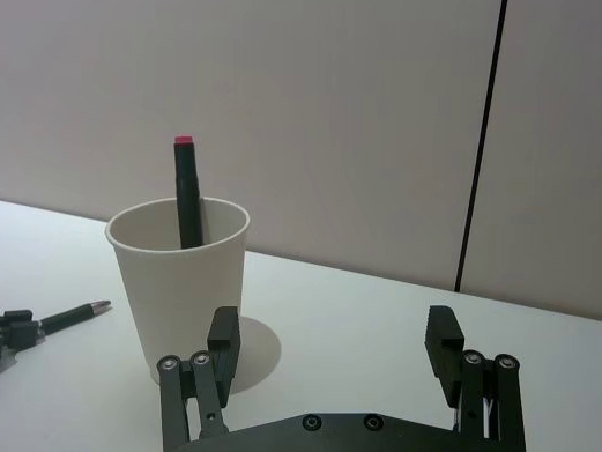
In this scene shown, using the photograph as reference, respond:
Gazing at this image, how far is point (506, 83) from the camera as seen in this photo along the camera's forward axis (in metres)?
0.351

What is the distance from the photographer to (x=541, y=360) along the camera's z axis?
13.42 inches

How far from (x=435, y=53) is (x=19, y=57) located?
0.466 meters

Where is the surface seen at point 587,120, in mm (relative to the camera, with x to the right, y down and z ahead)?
(218, -80, 340)

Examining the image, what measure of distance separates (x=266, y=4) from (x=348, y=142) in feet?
0.463

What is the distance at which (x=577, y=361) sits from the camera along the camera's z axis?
1.116ft

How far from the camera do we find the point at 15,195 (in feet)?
2.031

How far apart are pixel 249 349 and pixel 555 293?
0.897 ft

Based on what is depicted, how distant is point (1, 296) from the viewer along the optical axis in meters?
0.410

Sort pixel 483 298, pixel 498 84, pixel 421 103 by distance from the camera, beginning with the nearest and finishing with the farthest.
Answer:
pixel 498 84, pixel 421 103, pixel 483 298

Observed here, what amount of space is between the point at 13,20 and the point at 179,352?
452mm

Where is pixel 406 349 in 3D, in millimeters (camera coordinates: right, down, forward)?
(81, 96, 351)

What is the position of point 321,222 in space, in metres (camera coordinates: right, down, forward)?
(0.021, -0.004, 0.461)

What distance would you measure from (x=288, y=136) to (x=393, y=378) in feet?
0.785

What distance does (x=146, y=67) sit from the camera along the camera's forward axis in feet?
1.528

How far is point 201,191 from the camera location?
50.1 centimetres

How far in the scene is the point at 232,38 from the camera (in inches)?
16.51

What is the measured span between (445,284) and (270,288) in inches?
6.62

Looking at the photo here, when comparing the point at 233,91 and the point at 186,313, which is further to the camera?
the point at 233,91

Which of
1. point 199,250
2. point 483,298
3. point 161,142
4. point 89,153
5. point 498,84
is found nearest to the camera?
point 199,250

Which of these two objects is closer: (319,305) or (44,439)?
(44,439)

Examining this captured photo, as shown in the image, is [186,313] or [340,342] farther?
[340,342]

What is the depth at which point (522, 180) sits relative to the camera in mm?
374
